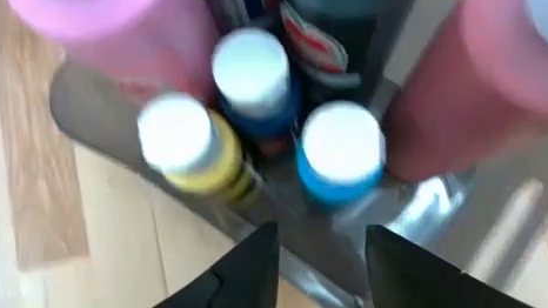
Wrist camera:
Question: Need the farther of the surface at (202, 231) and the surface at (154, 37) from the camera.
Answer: surface at (202, 231)

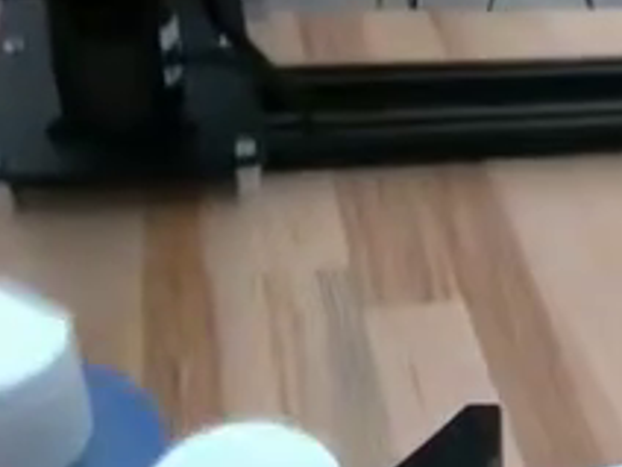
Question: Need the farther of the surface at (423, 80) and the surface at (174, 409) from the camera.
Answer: surface at (423, 80)

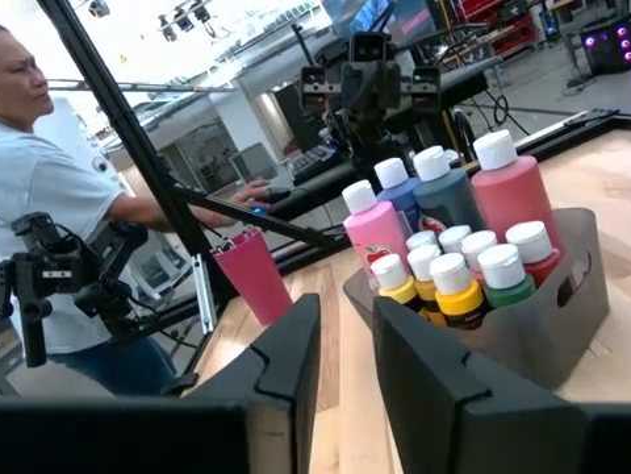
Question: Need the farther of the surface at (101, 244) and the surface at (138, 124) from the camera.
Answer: surface at (101, 244)

